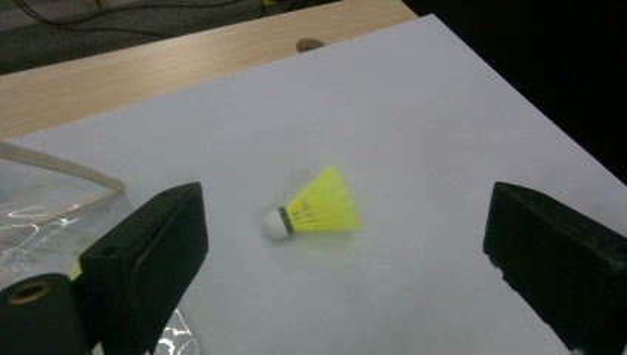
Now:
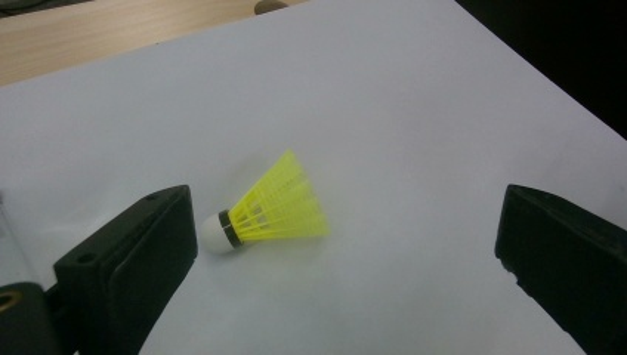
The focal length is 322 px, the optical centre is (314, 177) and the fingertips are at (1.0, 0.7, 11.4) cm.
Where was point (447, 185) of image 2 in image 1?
[452, 194]
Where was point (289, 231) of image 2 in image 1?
[330, 224]
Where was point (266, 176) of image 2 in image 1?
[314, 183]
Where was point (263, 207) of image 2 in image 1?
[312, 206]
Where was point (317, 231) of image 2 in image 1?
[351, 225]
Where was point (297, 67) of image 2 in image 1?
[333, 97]
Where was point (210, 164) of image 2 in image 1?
[268, 173]
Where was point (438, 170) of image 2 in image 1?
[445, 182]
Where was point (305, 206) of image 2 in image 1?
[343, 206]
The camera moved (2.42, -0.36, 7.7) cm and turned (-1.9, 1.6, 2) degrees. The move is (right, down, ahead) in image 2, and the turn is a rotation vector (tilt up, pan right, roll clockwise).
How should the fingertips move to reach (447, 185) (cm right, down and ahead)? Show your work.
Same point in image 1: (452, 194)
Lens distortion: small
Corrected for the turn = (452, 194) rotated by (1.9, -1.6, -2) degrees = (442, 179)
Disparity in y = 179 - 185 = -6 px, too small to triangulate
Depth ~ 29.8 cm
Right of the camera = (x - centre x) * depth / focal length = (447 - 314) * 29.8 / 322 = 12.3 cm
Down from the camera = (y - centre y) * depth / focal length = (185 - 177) * 29.8 / 322 = 0.7 cm
From the fingertips = (right, down, depth) - fingertips = (12.3, 0.7, 29.8) - (1.0, 0.7, 11.4) = (11.3, 0.0, 18.4) cm
Between the fingers? no
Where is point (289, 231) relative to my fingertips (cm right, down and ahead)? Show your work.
Same point in image 1: (330, 224)
Lens distortion: small
Corrected for the turn = (330, 224) rotated by (1.9, -1.6, -2) degrees = (322, 213)
Disparity in x = 322 - 289 = 33 px
Pixels from centre = 322 - 314 = 8 px
Depth = (focal length * move right - pixels from centre * move ahead) / disparity = (322 * 2.42 - 8 * 7.7) / 33 = (779.24 - 61.6) / 33 = 717.64 / 33 = 21.7 cm
Right of the camera = (x - centre x) * depth / focal length = (289 - 314) * 21.7 / 322 = -1.7 cm
Down from the camera = (y - centre y) * depth / focal length = (231 - 177) * 21.7 / 322 = 3.6 cm
From the fingertips = (right, down, depth) - fingertips = (-1.7, 3.6, 21.7) - (1.0, 0.7, 11.4) = (-2.7, 2.9, 10.3) cm
Between the fingers? no
